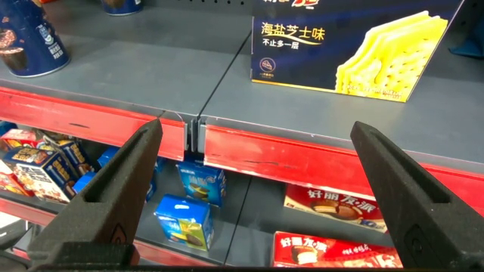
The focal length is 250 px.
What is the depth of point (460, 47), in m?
0.349
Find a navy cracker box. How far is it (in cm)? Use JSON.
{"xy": [350, 47], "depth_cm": 25.4}
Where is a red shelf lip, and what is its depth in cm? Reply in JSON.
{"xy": [101, 124], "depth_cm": 27.5}
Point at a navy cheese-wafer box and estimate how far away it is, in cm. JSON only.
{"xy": [39, 167], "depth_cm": 53.6}
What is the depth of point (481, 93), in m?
0.276
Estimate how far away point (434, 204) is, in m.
0.076
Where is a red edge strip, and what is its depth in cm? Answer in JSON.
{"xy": [156, 254], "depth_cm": 55.2}
